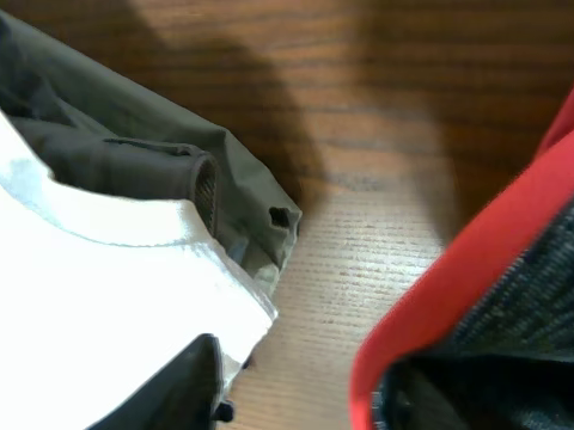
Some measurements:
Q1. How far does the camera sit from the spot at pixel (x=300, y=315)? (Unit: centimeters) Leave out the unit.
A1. 22.2

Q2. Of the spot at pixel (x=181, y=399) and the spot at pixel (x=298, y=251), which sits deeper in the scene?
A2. spot at pixel (x=298, y=251)

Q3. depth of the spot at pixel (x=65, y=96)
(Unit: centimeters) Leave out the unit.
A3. 22.1

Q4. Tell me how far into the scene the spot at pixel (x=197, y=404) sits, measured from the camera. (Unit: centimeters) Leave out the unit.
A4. 7.8

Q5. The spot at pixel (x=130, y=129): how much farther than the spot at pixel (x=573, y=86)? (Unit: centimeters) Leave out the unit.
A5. 6.4

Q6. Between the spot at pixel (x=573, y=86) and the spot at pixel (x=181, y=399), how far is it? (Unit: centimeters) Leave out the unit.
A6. 17.6

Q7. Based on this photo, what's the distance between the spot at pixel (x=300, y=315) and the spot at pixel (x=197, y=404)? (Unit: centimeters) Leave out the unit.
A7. 14.8

